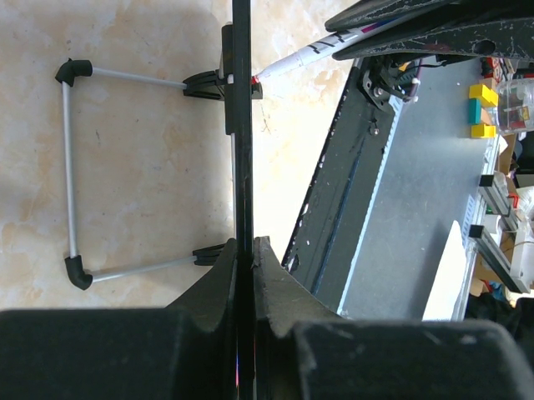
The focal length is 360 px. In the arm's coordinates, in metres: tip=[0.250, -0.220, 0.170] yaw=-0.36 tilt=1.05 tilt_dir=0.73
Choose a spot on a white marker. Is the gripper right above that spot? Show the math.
White marker: pixel (336, 42)
Where the gripper would land: (115, 225)
Offset right in the image ≈ 0.073 m
Offset up in the image ≈ 0.110 m
Image right, in the arm's axes = (cos(yaw), sin(yaw)) = (cos(-0.36), sin(-0.36)) = (0.936, -0.352)
Image up, in the arm's axes = (-sin(yaw), cos(yaw)) = (0.352, 0.936)
Move = offset right × image right + offset up × image up = 0.073 × (0.936, -0.352) + 0.110 × (0.352, 0.936) = (0.107, 0.077) m
New position = tip + move = (0.250, -0.220) + (0.107, 0.077) = (0.357, -0.143) m
Length of the move = √(0.107² + 0.077²) = 0.132 m
Lined up (within 0.02 m)? 0.132 ≥ 0.02, so no
